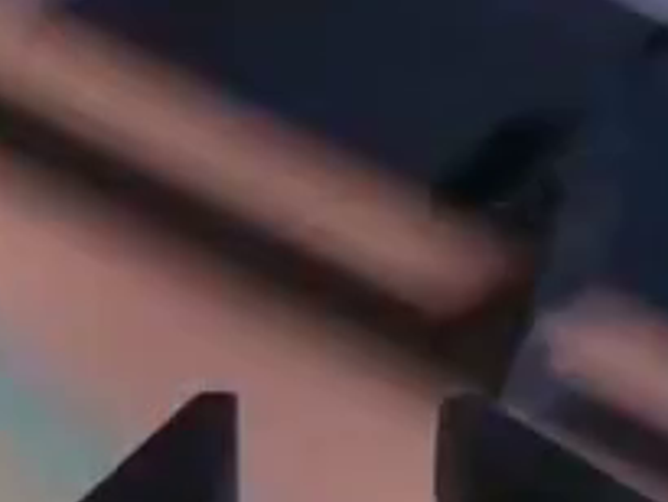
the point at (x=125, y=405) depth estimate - 25 cm.
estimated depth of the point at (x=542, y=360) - 26 cm.
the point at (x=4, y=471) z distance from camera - 24 cm.
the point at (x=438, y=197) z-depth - 28 cm.
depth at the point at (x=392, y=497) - 26 cm.
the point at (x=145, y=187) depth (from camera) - 26 cm.
